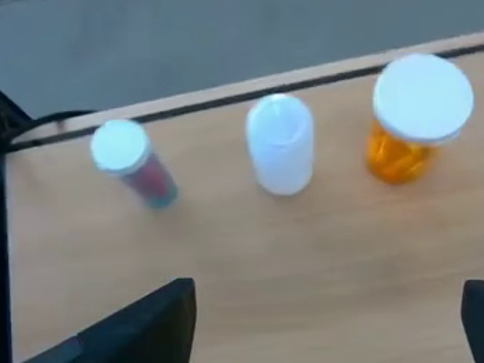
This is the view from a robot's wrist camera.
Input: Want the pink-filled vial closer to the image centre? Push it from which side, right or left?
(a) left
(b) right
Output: a
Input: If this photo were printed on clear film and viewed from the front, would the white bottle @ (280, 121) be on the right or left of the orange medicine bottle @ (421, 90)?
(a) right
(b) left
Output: b
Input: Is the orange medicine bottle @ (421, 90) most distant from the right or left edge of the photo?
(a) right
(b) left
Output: b
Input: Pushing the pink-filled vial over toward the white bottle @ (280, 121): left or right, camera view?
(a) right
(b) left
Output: a
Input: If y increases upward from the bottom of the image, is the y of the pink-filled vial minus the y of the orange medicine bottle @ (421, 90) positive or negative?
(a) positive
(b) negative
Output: b
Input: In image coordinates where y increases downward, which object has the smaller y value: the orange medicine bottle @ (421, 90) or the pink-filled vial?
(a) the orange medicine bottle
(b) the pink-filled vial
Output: a
